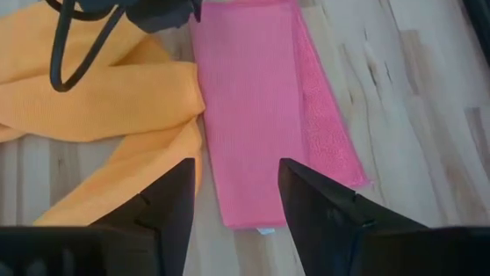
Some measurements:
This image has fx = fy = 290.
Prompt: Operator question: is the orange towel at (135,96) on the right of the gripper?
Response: Nope.

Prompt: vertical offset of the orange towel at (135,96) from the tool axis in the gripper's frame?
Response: 0.044 meters down.

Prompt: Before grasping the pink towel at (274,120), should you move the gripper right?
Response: Yep.

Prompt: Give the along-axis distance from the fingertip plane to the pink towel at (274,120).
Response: Approx. 0.244 meters.

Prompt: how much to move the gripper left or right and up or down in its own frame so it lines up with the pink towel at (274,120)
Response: 0.071 meters right / 0.073 meters down.

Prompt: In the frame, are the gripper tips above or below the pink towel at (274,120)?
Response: Below.

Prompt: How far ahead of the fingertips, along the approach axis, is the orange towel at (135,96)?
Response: Approx. 0.254 meters.

